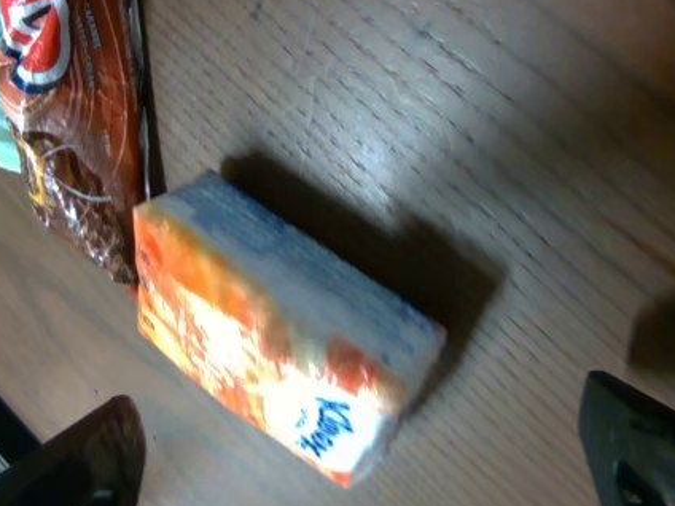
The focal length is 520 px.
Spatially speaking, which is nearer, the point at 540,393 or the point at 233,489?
the point at 540,393

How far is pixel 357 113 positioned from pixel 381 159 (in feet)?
0.04

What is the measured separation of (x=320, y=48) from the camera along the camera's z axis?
0.11m

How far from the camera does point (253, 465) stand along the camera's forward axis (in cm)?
20.1

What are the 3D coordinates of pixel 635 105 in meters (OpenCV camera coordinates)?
(0.048, -0.024, 0.081)

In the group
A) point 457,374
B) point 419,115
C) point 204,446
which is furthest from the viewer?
point 204,446

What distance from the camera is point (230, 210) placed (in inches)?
4.93

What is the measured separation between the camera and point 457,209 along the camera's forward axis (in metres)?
0.11

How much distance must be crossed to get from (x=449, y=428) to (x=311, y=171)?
0.08m

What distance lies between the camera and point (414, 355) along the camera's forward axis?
11.1 cm

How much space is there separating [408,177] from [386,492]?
0.349 feet

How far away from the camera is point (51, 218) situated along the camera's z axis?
15.0 centimetres

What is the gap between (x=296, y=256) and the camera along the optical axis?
0.397 feet

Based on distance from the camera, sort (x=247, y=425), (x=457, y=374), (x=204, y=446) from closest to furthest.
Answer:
(x=457, y=374)
(x=247, y=425)
(x=204, y=446)

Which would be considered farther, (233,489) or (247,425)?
(233,489)

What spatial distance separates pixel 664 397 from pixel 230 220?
0.10 m

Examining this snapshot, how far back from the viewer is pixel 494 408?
125 millimetres

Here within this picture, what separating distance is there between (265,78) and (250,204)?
3.1cm

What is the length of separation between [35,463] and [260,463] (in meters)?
0.14

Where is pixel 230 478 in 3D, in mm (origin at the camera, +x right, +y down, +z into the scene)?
(-44, 93, 217)

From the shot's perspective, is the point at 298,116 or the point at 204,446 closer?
the point at 298,116

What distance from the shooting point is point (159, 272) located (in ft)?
0.40

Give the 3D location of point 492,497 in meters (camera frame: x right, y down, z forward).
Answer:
(0.042, 0.065, 0.138)
